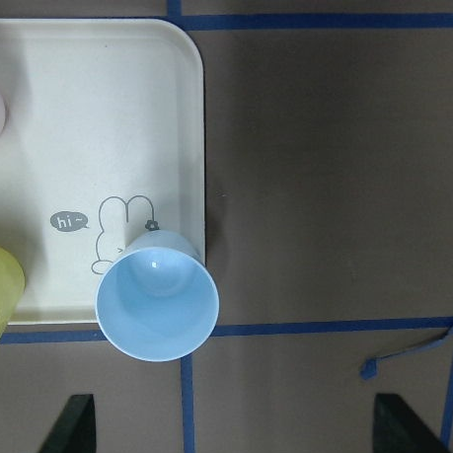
Suppose the tray seen at 94,165 gets nudged to the right in the picture; would it end up more centred?
=> yes
To slide the tray seen at 94,165 toward the centre of the photo, which side of it should you push on, right or left?
=> left
